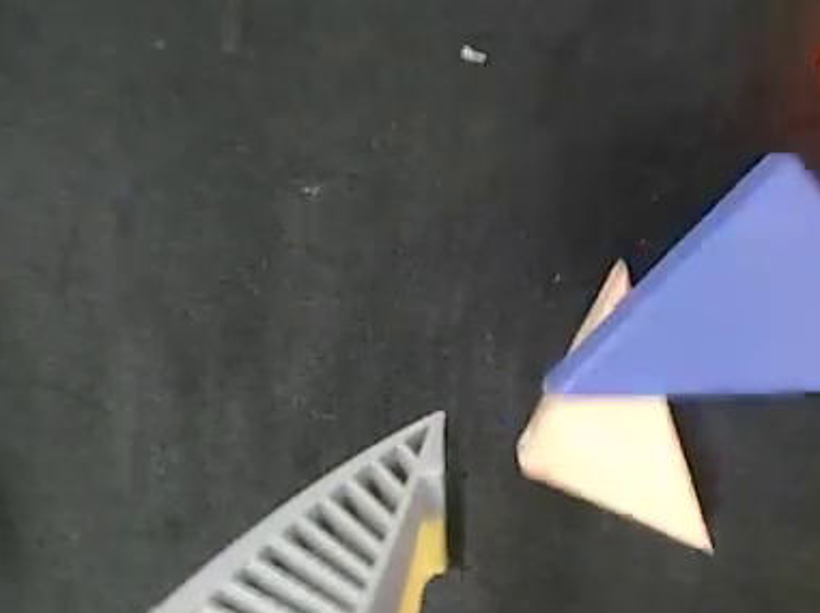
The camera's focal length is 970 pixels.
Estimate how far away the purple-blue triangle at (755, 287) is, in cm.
14.4
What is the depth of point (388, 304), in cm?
15.5
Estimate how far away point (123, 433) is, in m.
0.16
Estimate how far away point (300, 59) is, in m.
0.14
